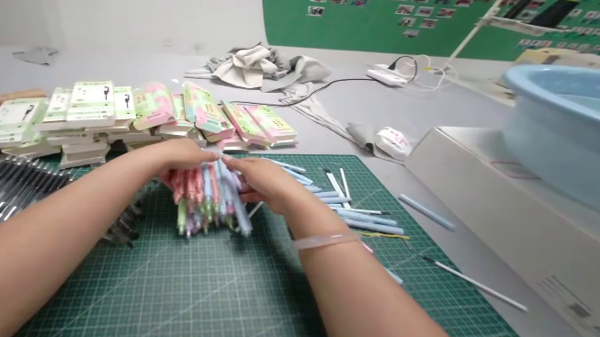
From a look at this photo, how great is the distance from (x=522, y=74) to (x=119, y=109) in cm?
65.2

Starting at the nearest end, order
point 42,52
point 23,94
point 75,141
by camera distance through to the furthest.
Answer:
point 75,141
point 23,94
point 42,52

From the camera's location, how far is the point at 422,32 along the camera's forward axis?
3533mm

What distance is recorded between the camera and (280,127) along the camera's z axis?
2.136 feet

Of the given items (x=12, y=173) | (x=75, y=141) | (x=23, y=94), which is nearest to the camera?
(x=12, y=173)

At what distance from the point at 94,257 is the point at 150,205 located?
0.104 metres

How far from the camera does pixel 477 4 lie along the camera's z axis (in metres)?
3.433

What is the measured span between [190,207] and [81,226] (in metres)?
0.154

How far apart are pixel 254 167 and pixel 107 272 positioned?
9.27 inches

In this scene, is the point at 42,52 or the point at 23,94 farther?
the point at 42,52

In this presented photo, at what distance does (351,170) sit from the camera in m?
0.624

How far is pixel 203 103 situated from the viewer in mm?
573

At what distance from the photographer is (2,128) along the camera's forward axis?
1.279 feet

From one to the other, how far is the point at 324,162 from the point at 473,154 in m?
0.227

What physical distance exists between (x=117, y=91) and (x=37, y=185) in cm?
28.4

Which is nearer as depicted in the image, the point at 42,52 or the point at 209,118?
the point at 209,118

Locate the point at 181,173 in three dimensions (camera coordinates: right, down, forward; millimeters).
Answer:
(-166, 16, 400)

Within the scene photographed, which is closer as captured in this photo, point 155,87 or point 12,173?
point 12,173

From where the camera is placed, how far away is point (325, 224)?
0.347 m

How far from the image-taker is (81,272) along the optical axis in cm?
32.8

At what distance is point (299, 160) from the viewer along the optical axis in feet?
1.976

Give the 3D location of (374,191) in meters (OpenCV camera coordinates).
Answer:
(0.121, 0.045, 0.590)

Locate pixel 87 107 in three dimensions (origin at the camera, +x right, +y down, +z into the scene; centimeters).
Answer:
(-34.9, -12.2, 39.2)
